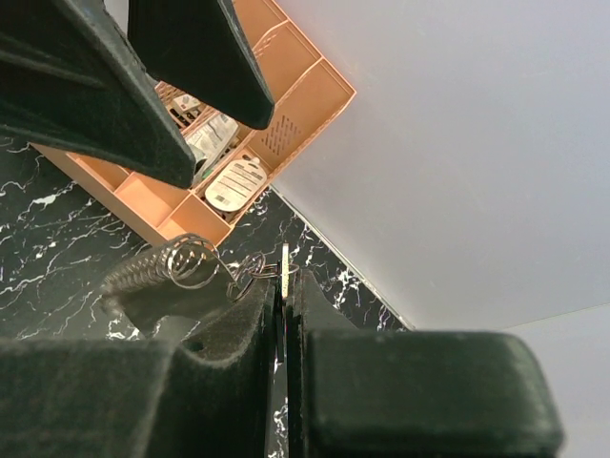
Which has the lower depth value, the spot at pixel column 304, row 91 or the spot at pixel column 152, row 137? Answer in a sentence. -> The spot at pixel column 152, row 137 sits closer.
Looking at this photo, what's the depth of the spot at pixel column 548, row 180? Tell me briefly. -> Somewhere near 616 mm.
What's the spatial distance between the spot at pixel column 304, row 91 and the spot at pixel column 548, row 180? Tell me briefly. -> Approximately 442 mm.
